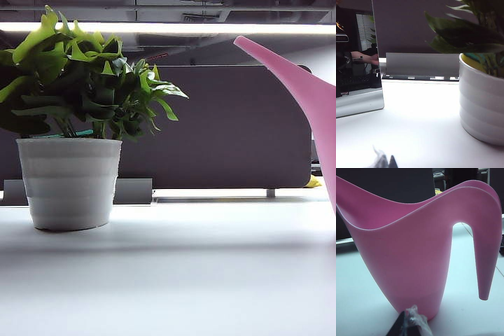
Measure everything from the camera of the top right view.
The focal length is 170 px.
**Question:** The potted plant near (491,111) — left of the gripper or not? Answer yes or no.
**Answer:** No.

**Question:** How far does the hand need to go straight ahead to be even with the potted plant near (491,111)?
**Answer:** Looks like 6.1 in.

